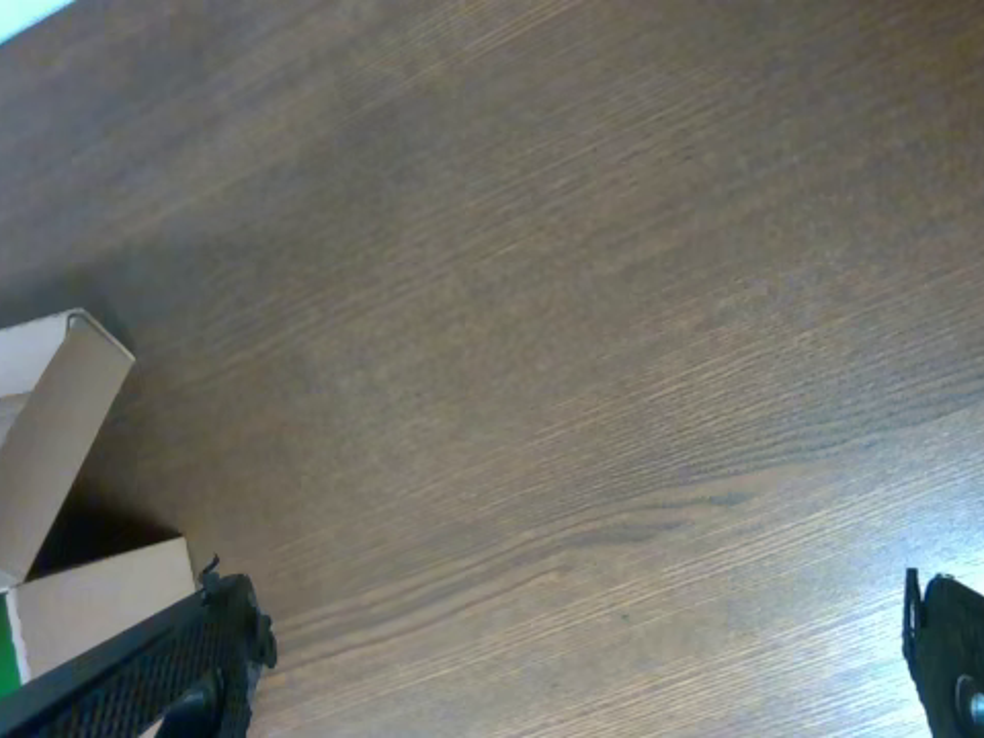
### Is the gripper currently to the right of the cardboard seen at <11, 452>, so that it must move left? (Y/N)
Y

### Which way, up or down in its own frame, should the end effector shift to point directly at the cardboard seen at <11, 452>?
Down

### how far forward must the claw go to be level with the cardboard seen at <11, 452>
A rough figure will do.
Approx. 18 centimetres

